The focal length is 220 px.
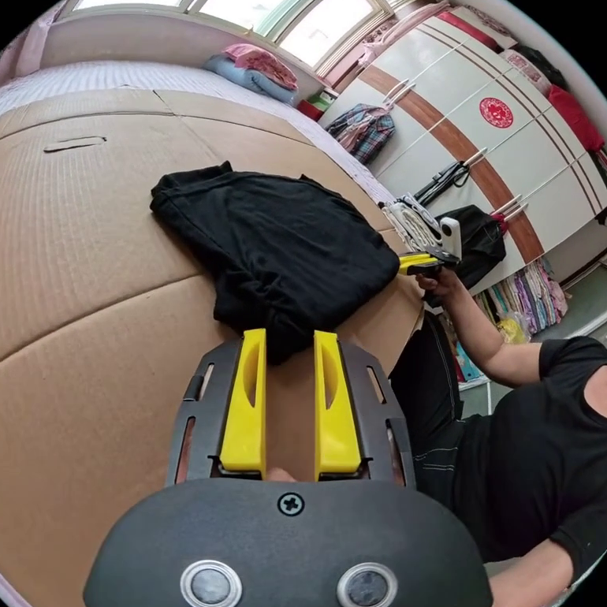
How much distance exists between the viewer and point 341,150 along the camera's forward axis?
2005mm

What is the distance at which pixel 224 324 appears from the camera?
0.313 metres

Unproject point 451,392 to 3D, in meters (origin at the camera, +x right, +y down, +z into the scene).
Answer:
(0.631, 0.346, 0.767)

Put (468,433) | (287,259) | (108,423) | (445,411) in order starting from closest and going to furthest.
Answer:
1. (108,423)
2. (287,259)
3. (468,433)
4. (445,411)

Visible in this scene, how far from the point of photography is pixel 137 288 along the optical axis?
25.1 cm

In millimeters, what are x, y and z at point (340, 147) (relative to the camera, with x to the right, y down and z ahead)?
(415, -1661, 2058)

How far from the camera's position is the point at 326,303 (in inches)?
16.56

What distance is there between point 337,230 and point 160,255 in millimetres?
513

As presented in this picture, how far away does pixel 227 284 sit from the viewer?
0.324 m

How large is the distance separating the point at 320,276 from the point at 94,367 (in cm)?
42.6

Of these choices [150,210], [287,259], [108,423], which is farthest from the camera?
[287,259]

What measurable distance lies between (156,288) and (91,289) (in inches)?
3.72

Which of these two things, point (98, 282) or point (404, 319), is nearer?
point (98, 282)

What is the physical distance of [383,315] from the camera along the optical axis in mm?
641

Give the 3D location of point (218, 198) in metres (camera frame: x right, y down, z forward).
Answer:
(-0.174, -0.229, 0.425)

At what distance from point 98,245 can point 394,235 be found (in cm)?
129.2

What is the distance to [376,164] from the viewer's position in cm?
311.3

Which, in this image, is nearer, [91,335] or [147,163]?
[91,335]

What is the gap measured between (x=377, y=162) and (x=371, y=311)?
3514 mm

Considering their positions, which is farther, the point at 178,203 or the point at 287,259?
the point at 287,259

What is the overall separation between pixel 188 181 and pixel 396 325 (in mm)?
684

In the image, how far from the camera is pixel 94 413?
14.8 centimetres

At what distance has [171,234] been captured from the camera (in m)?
0.327
